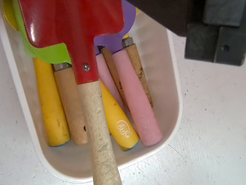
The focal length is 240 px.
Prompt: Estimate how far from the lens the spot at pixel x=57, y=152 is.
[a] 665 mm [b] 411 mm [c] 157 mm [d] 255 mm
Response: [d] 255 mm

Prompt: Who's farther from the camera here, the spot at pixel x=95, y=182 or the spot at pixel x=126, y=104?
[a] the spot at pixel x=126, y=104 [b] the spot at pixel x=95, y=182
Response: [a] the spot at pixel x=126, y=104

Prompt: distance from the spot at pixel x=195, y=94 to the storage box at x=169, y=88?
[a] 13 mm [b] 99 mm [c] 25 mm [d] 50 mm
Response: [b] 99 mm

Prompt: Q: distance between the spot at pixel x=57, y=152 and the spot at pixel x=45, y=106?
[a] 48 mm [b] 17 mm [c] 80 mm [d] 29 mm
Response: [a] 48 mm

